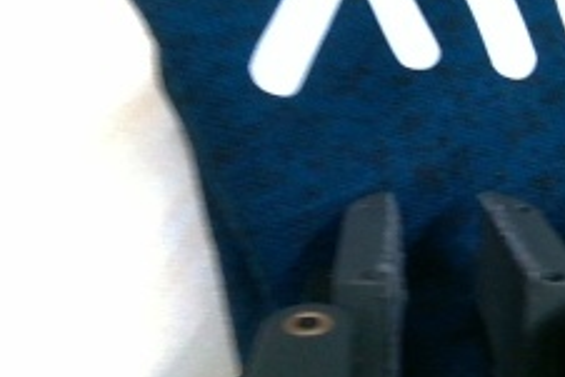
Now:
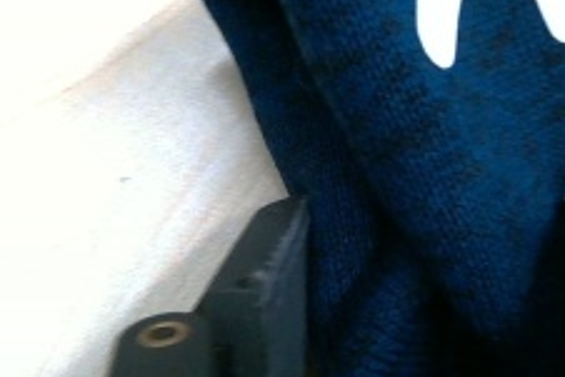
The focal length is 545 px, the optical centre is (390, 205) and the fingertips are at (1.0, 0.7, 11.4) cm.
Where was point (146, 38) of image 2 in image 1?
[121, 120]
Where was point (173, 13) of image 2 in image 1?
[139, 98]
